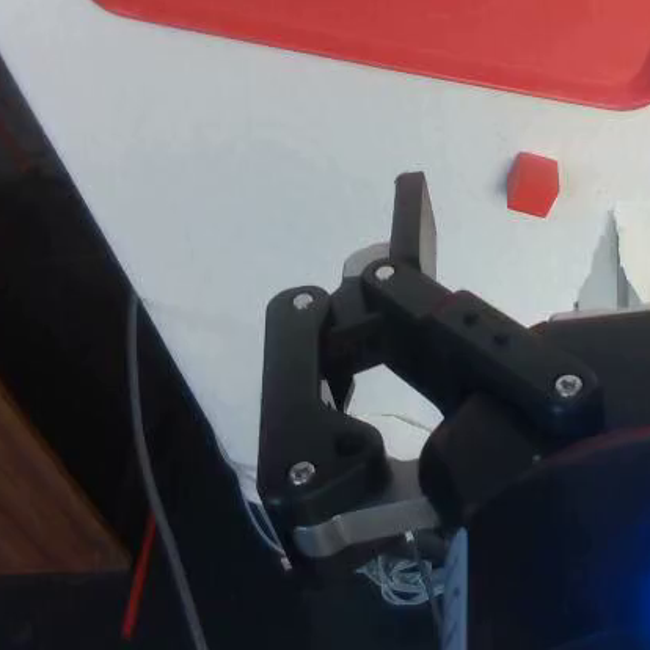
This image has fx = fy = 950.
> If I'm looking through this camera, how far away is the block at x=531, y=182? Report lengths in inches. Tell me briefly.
From the lens, the block at x=531, y=182 is about 25.3 in away.
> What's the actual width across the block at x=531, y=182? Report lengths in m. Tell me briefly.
The block at x=531, y=182 has a width of 0.035 m.
